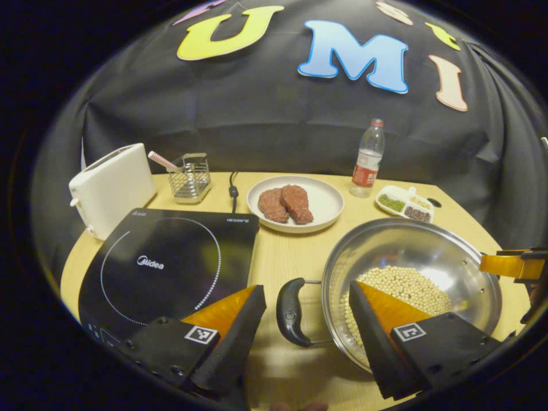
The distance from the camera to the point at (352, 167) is 22.0 inches.
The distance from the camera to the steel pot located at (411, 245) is 8.8 inches.
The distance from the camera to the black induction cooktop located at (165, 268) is 7.8 inches.
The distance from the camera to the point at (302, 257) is 11.1 inches.
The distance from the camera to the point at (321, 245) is 11.9 inches.
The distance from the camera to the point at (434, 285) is 6.9 inches.
